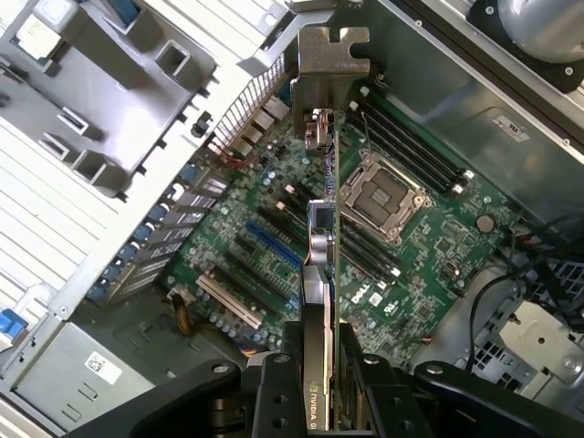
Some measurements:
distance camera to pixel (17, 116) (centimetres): 41.6
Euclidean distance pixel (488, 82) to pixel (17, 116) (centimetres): 48.9
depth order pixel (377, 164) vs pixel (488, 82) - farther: pixel (377, 164)
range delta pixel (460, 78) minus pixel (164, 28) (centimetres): -14.0
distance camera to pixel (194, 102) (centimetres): 42.5
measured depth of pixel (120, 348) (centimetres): 27.6
